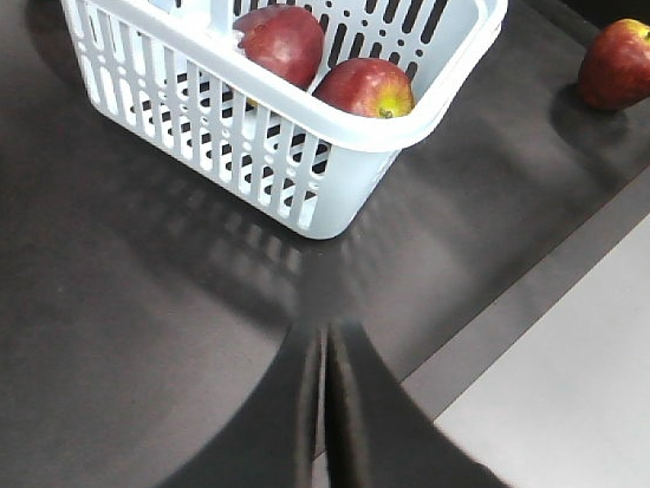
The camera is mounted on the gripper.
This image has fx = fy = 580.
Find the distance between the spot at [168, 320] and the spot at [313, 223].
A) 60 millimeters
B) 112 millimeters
B) 112 millimeters
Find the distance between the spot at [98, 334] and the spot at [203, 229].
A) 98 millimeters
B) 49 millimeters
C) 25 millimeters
A) 98 millimeters
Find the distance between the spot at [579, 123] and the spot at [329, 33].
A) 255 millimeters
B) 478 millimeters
A) 255 millimeters
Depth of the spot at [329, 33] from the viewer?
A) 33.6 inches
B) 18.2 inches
B) 18.2 inches
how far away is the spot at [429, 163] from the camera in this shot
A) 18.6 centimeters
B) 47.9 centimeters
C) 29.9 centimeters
B) 47.9 centimeters
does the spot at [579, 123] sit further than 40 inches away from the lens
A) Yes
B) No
B) No
